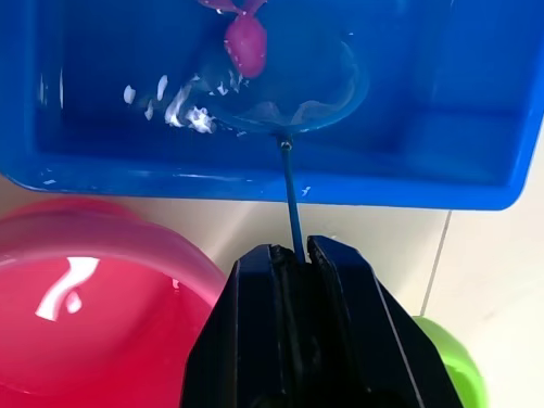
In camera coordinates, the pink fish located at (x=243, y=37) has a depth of 0.178 meters.
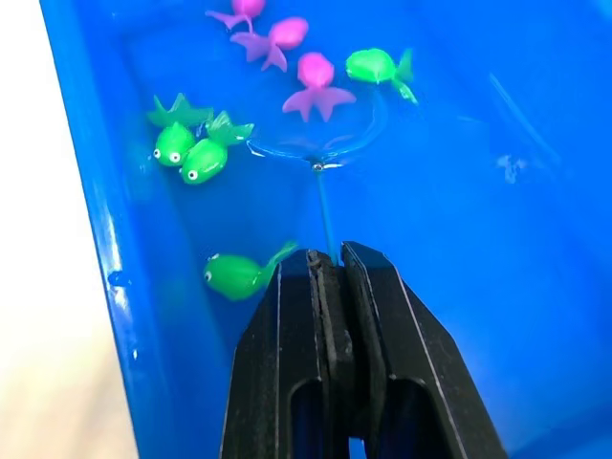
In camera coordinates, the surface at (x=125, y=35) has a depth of 0.197 meters.
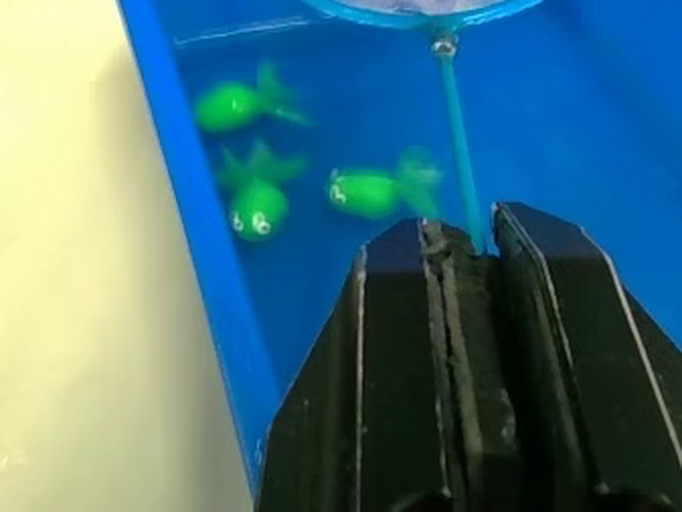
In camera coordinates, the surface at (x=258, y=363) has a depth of 0.183 meters.
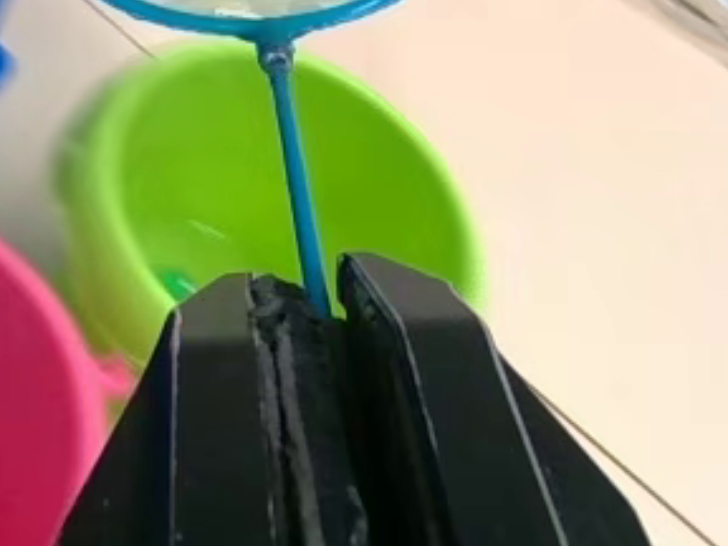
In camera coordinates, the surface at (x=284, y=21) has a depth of 0.175 meters.
